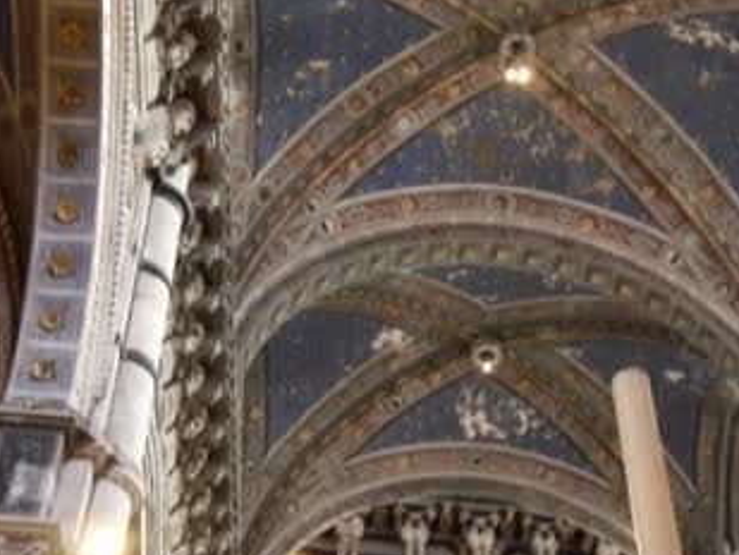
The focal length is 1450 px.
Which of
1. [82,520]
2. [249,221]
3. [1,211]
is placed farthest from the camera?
[249,221]

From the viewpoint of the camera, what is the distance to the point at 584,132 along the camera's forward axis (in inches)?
527

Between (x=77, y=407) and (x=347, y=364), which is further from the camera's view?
(x=347, y=364)

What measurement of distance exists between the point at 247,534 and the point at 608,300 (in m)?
4.38

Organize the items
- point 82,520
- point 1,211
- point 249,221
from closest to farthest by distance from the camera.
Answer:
point 82,520 < point 1,211 < point 249,221

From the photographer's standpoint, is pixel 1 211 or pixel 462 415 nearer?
pixel 1 211

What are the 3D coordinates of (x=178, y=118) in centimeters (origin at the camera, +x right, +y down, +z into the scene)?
(-100, -83, 767)

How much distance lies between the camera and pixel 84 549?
18.7 ft

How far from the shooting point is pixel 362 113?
13.1 metres

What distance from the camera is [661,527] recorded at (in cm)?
230

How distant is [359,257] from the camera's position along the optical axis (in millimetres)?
13434

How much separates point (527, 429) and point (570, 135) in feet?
13.2

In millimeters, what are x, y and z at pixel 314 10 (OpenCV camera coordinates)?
(-471, -2296, 12567)

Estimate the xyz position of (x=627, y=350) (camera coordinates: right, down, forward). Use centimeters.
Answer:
(271, 76, 1508)

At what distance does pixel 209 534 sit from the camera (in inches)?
366

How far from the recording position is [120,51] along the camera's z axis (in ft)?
22.6

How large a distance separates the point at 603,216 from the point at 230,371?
19.1ft

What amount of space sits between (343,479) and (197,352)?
25.3ft

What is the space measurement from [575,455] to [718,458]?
1.73m

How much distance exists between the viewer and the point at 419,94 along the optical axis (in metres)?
13.2

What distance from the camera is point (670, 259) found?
1340 cm

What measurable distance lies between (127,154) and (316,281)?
631 centimetres
